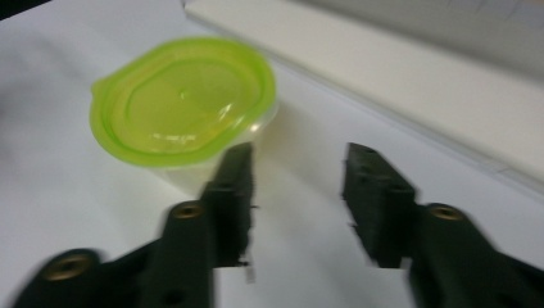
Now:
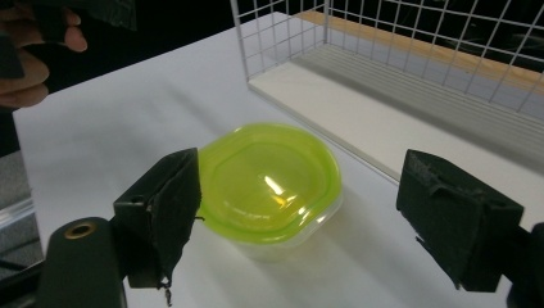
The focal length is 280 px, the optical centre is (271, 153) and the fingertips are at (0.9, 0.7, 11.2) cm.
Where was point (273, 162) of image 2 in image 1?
[199, 79]
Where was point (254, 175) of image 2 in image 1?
[177, 95]
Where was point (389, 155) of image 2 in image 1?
[350, 73]
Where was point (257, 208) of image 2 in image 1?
[180, 130]
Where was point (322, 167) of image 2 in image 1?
[255, 76]
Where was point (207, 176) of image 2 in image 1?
[121, 103]
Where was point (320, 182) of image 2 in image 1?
[252, 91]
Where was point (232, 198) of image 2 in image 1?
[152, 123]
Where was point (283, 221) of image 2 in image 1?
[209, 139]
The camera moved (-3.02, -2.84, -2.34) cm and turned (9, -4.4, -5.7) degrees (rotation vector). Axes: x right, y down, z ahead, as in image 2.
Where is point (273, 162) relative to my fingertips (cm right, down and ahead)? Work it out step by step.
Match in image 1: (199, 79)
Lens distortion: small
With the camera's turn undone = (199, 79) rotated by (-9, 4.4, 5.7) degrees = (228, 120)
Disparity in x = 228 − 273 = -45 px
Pixels from centre = 228 − 271 = -43 px
Depth = (focal length × move right − pixels from centre × move ahead) ÷ disparity = (280 × (-3.02) − (-43) × (-2.34)) ÷ (-45) = (-845.6 − 100.62) ÷ (-45) = -946.22 ÷ (-45) = 21.0 cm
Right of the camera = (x − centre x) × depth ÷ focal length = (273 − 271) × 21.0 ÷ 280 = 0.1 cm
Down from the camera = (y − centre y) × depth ÷ focal length = (162 − 153) × 21.0 ÷ 280 = 0.7 cm
Offset = (right, down, depth) − fingertips = (0.1, 0.7, 21.0) − (0.9, 0.7, 11.2) = (-0.8, 0.0, 9.8) cm
Between the fingers? no
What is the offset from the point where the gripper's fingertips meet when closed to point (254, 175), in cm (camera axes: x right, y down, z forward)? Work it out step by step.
Match in image 1: (177, 95)
Lens distortion: small
With the camera's turn undone = (177, 95) rotated by (-9, 4.4, 5.7) degrees = (206, 133)
Disparity in x = 206 − 254 = -48 px
Pixels from centre = 206 − 271 = -65 px
Depth = (focal length × move right − pixels from centre × move ahead) ÷ disparity = (280 × (-3.02) − (-65) × (-2.34)) ÷ (-48) = (-845.6 − 152.1) ÷ (-48) = -997.7 ÷ (-48) = 20.8 cm
Right of the camera = (x − centre x) × depth ÷ focal length = (254 − 271) × 20.8 ÷ 280 = -1.3 cm
Down from the camera = (y − centre y) × depth ÷ focal length = (175 − 153) × 20.8 ÷ 280 = 1.6 cm
Offset = (right, down, depth) − fingertips = (-1.3, 1.6, 20.8) − (0.9, 0.7, 11.2) = (-2.2, 0.9, 9.6) cm
Between the fingers? no
